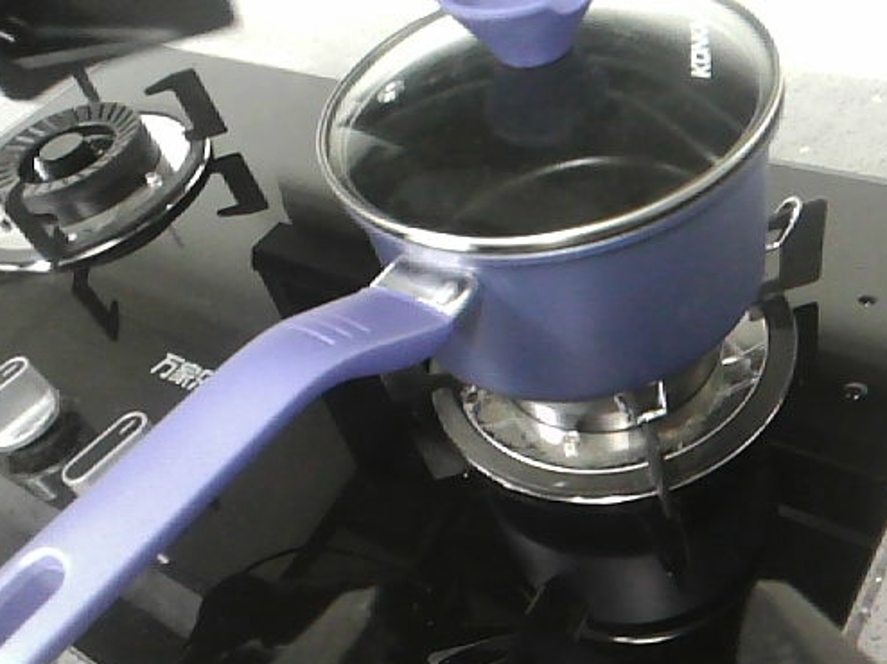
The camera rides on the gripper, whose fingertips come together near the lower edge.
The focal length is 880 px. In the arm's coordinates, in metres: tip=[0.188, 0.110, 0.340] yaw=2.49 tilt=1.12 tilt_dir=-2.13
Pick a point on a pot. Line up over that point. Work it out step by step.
Pot: pixel (548, 171)
Going straight down, the gripper lands: below the image
Error right in the image ≈ -0.014 m
Error up in the image ≈ 0.202 m
Image right, in the arm's axes = (cos(yaw), sin(yaw)) = (cos(2.49), sin(2.49)) = (-0.795, 0.606)
Image up, in the arm's axes = (-sin(yaw), cos(yaw)) = (-0.606, -0.795)
Move = error right · image right + error up · image up = -0.014 · (-0.795, 0.606) + 0.202 · (-0.606, -0.795) = (-0.111, -0.169) m
Goal = tip + move = (0.188, 0.110) + (-0.111, -0.169) = (0.077, -0.059) m
Distance to move = √((-0.111)² + (-0.169)²) = 0.202 m
Lined up already (within 0.02 m)? 0.202 ≥ 0.02, so no
